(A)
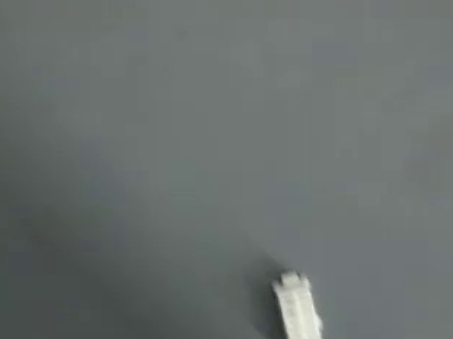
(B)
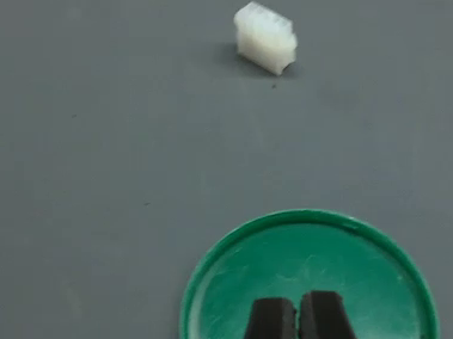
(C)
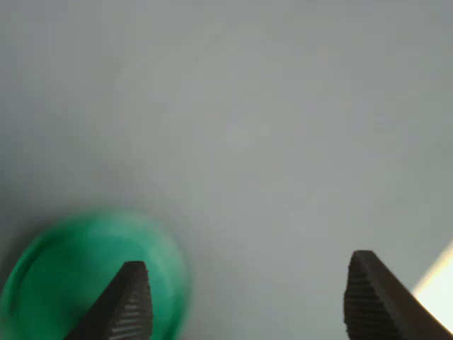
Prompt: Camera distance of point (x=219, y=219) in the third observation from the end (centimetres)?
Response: 28.7 centimeters

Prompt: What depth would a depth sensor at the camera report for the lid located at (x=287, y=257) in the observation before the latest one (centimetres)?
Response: 27.8 centimeters

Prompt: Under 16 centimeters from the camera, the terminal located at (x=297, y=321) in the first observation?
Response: no

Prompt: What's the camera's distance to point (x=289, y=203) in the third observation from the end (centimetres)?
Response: 28.7 centimeters

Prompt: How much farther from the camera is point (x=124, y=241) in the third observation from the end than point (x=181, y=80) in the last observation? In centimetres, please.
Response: 7.1 centimeters

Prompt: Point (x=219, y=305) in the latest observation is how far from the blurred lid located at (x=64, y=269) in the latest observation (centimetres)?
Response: 8.6 centimeters

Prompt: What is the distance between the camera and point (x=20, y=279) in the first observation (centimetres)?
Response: 28.6 centimeters

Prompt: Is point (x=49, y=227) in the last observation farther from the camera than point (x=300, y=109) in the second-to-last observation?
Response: no

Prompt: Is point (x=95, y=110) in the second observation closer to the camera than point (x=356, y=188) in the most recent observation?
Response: no

